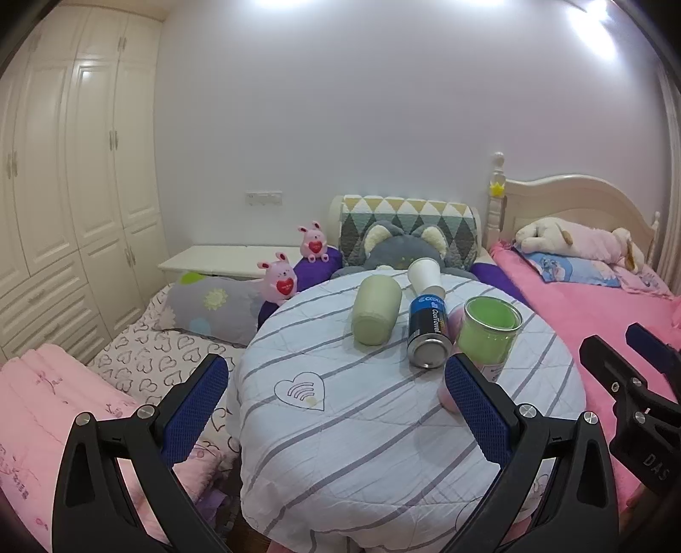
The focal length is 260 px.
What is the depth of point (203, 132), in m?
1.33
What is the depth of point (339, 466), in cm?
21.2
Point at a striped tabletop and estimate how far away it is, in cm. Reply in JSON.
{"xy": [383, 430], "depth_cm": 25.0}
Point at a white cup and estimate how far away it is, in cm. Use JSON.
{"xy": [426, 275], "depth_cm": 48.6}
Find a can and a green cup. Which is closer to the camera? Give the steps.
Can: pixel (428, 333), depth ~ 32.1 cm
Green cup: pixel (376, 315), depth ~ 36.7 cm
Depths: 32.1 < 36.7
Closer to the camera: can
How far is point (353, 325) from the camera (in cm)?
37.9
